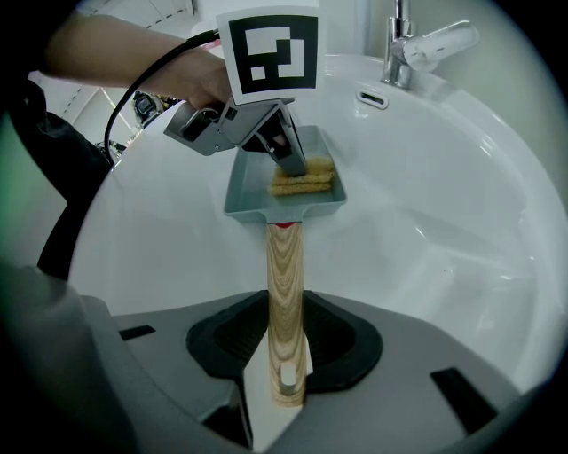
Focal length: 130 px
How far from the camera would you say the yellow scrubbing sponge @ (x=304, y=179) is (mm)? -> 188
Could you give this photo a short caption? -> Scrubbing a small pan over a white sink
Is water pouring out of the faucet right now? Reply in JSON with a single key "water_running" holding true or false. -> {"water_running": false}
Between point (x=229, y=254) and the grey-green square pan @ (x=245, y=191), how much farther out is the latter (mm)? -> 42
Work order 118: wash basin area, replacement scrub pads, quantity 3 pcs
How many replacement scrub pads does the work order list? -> The work order lists 3 pcs of replacement scrub pads.
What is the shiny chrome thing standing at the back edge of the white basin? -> It is a faucet.
distance from camera to point (x=377, y=191) (mm)? -> 180
